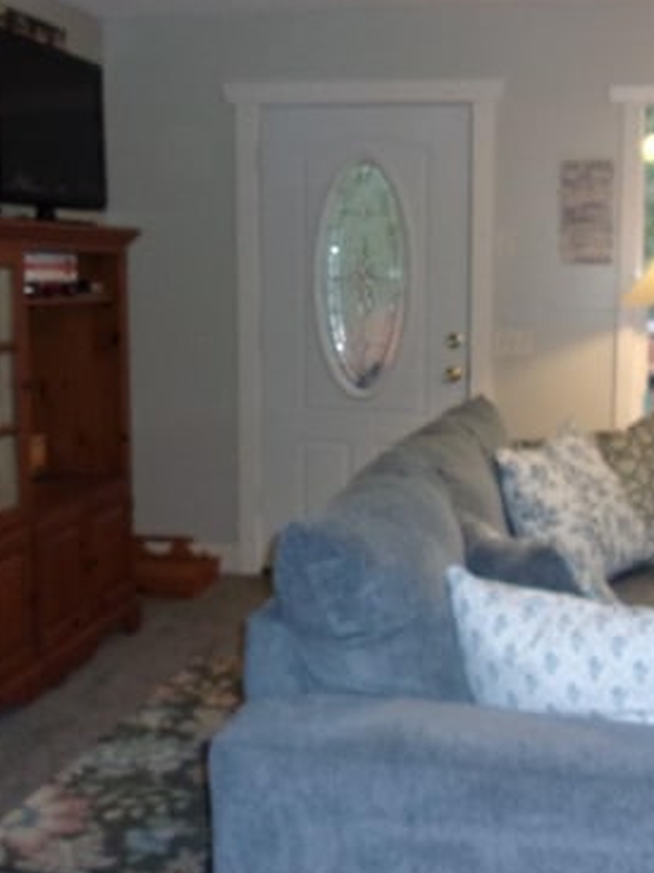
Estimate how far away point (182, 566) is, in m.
4.65
